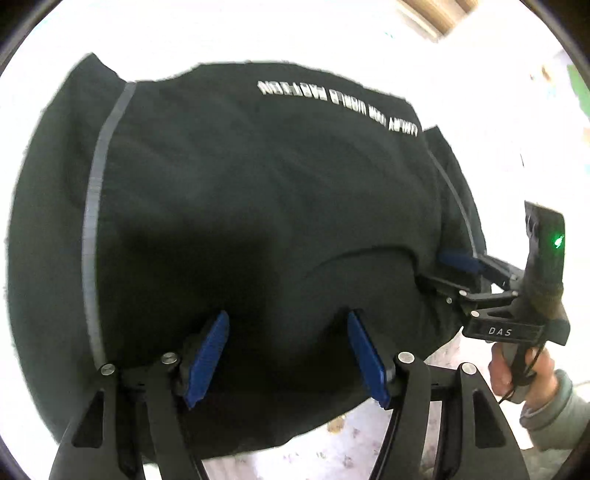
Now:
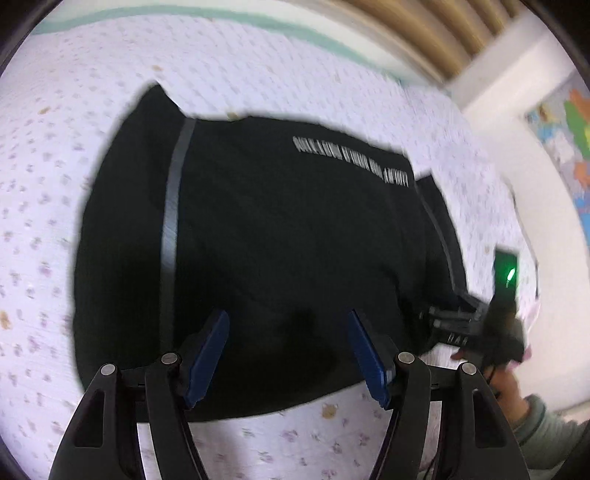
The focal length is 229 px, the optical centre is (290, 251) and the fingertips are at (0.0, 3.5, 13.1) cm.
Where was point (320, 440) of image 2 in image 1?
[327, 457]
